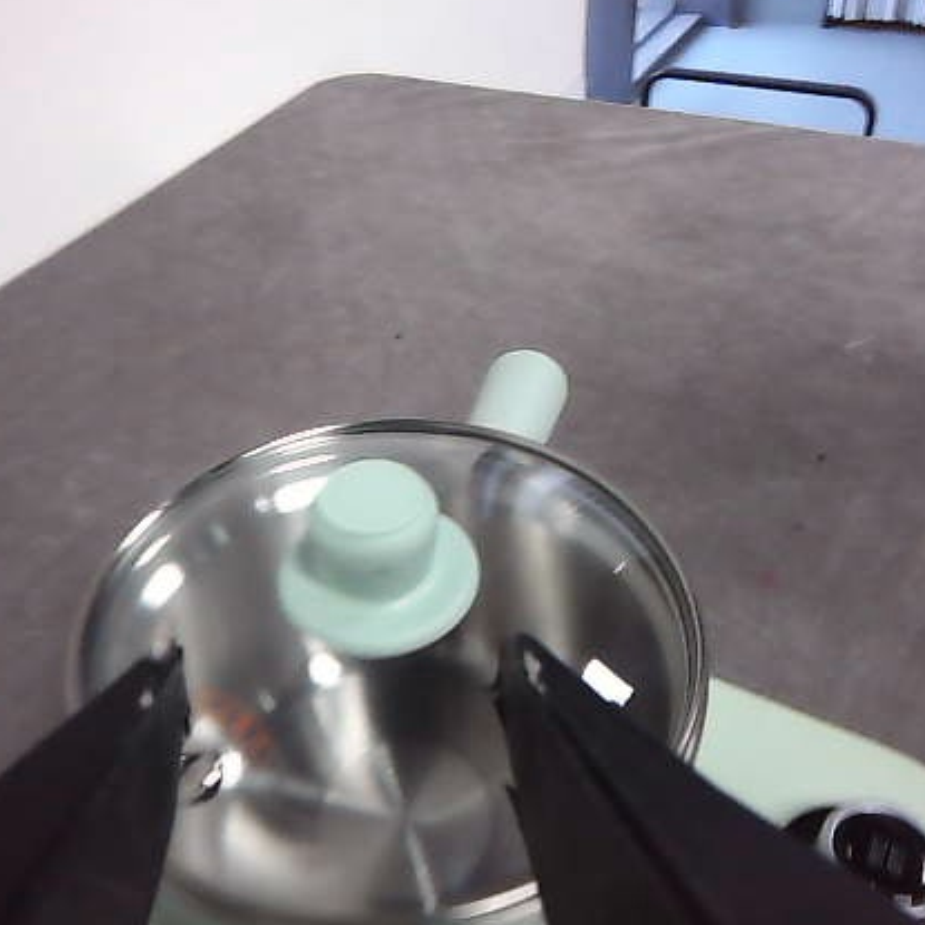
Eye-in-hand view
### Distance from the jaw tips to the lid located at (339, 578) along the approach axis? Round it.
Around 10cm.

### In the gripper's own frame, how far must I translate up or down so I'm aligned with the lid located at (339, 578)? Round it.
Down: 4cm.

